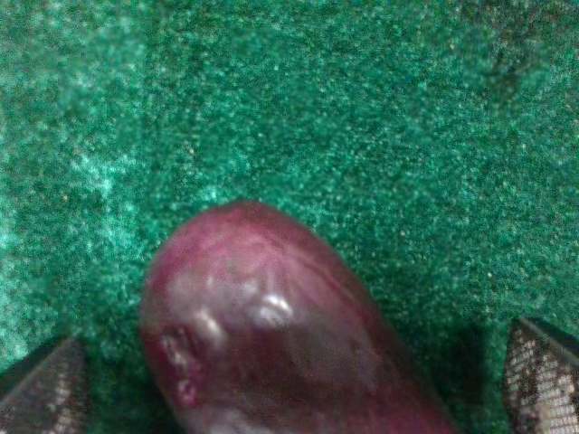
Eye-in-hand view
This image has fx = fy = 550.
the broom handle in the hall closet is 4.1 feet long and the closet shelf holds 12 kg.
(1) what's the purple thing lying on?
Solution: a green fuzzy surface
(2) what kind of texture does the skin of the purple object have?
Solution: it's smooth and glossy, with bright spots where light reflects off it.
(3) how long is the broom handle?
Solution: the broom handle is 4.1 feet long.
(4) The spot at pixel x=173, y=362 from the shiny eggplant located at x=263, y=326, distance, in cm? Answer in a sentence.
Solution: The spot at pixel x=173, y=362 and the shiny eggplant located at x=263, y=326 are 1.7 cm apart.
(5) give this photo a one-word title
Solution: eggplant
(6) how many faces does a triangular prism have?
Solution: five faces
